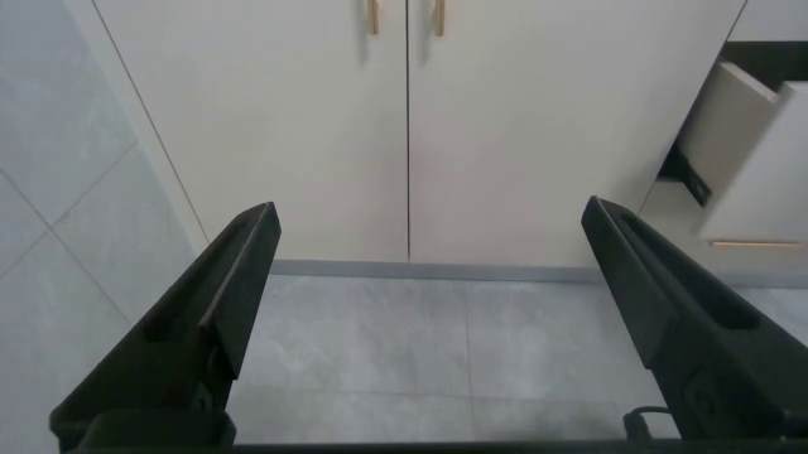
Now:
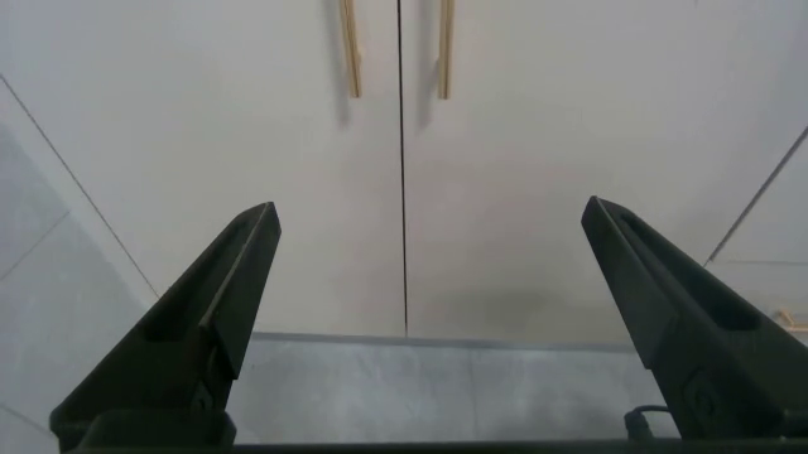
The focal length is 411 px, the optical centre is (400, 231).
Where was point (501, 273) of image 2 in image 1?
[487, 195]
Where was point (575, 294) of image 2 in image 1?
[548, 216]
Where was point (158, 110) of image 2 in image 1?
[222, 48]
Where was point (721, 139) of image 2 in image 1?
[649, 70]
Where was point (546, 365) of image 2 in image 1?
[529, 294]
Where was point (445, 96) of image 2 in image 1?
[441, 34]
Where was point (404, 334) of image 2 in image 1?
[407, 260]
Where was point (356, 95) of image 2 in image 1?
[374, 32]
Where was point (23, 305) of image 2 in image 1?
[107, 209]
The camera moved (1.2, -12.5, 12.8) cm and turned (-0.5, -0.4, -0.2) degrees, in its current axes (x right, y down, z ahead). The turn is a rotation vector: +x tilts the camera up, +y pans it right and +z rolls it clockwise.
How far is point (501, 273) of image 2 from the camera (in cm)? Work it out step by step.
Match in image 1: (487, 195)
Lens distortion: small
Without the rotation = (487, 195) rotated by (0.5, 0.4, 0.2) degrees = (490, 192)
Disparity in y = 192 - 273 = -81 px
Pixels from centre = 192 - 231 = -39 px
Depth = (focal length * move down - pixels from centre * move ahead) / disparity = (411 * (-12.5) - (-39) * 12.8) / (-81) = (-5137.5 - (-499.2)) / (-81) = -4638.3 / (-81) = 57.3 cm
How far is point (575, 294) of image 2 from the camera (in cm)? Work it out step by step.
Match in image 1: (548, 216)
Lens distortion: small
Without the rotation = (548, 216) rotated by (0.5, 0.4, 0.2) degrees = (551, 213)
Disparity in y = 213 - 294 = -81 px
Pixels from centre = 213 - 231 = -18 px
Depth = (focal length * move down - pixels from centre * move ahead) / disparity = (411 * (-12.5) - (-18) * 12.8) / (-81) = (-5137.5 - (-230.4)) / (-81) = -4907.1 / (-81) = 60.6 cm
